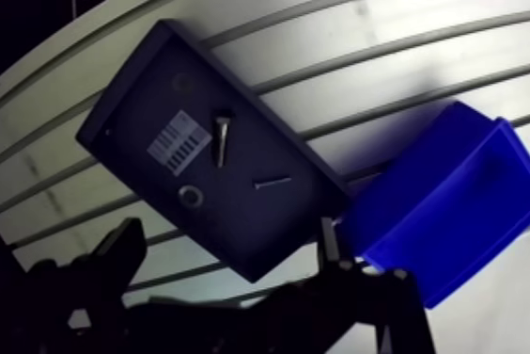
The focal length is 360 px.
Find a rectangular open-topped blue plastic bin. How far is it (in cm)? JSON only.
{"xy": [459, 193], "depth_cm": 32.6}
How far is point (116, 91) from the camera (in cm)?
24.6
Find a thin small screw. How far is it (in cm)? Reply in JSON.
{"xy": [258, 185], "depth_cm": 30.5}
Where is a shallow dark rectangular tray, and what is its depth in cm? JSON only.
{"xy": [252, 224], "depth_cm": 32.7}
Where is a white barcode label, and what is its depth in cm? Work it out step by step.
Location: (181, 140)
Edges: (163, 130), (195, 157)
Size in pixels = sqrt((195 - 163)^2 + (157 - 130)^2) = 42 px
Real size ≈ 3.6 cm
Distance from the camera = focal length * real size / size in pixels = 360 * 3.6 / 42 = 30.9 cm
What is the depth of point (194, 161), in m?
0.299
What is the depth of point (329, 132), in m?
0.301
